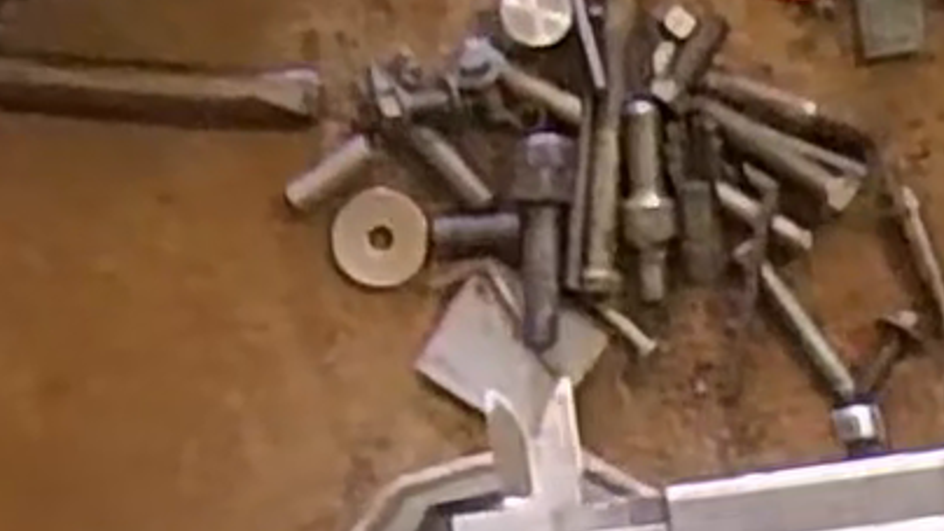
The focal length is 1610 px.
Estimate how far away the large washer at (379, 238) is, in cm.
52.4
